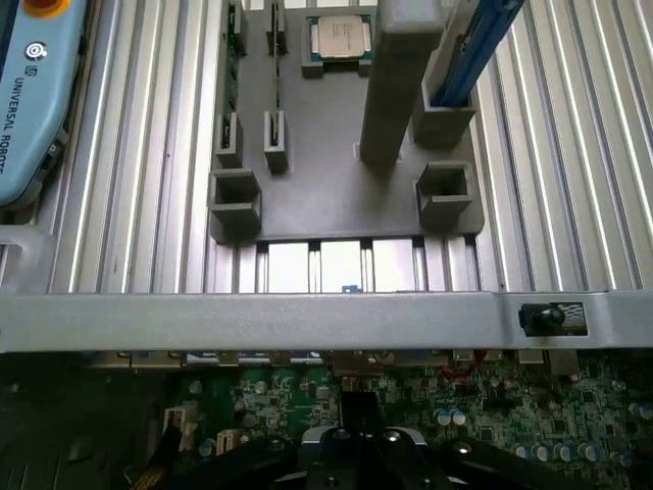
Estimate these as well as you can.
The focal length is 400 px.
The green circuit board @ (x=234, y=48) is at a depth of 13.4 inches.
